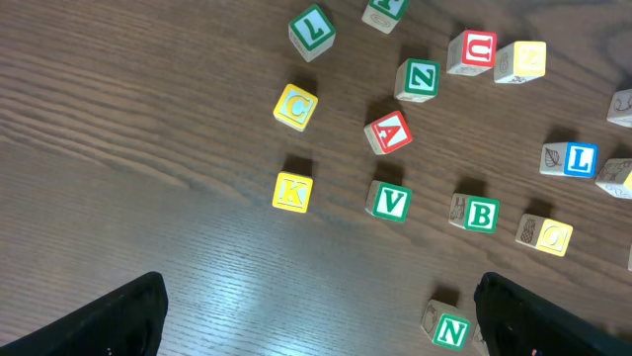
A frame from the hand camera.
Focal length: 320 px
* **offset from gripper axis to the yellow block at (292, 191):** Left 0.8 inches, down 2.3 inches
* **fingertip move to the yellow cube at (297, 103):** Left 0.7 inches, up 0.4 inches, forward 7.9 inches
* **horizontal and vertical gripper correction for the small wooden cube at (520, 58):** Right 7.1 inches, up 1.7 inches
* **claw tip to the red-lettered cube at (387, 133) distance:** 8.1 inches
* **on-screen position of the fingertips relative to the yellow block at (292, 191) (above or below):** Below
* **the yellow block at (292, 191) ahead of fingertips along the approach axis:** 6.7 inches
